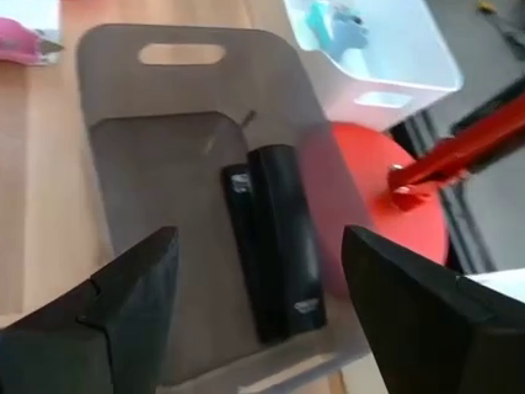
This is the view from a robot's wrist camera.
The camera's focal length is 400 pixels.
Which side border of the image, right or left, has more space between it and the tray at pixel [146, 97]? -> right
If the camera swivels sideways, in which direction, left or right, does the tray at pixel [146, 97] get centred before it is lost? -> left
